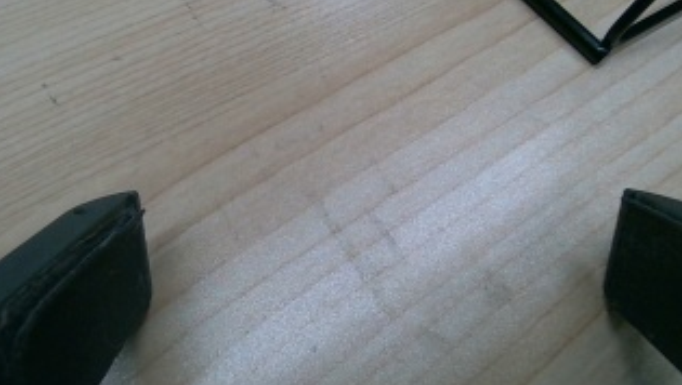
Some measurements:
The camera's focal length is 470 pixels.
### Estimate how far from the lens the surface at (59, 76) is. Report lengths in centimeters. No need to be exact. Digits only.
12

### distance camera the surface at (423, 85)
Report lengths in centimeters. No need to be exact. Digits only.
12

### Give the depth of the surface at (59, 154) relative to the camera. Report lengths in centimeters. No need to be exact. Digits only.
11

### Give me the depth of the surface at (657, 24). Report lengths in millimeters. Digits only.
130

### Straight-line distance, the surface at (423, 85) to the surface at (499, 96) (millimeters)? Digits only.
19

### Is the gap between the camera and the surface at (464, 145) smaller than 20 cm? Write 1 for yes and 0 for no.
1

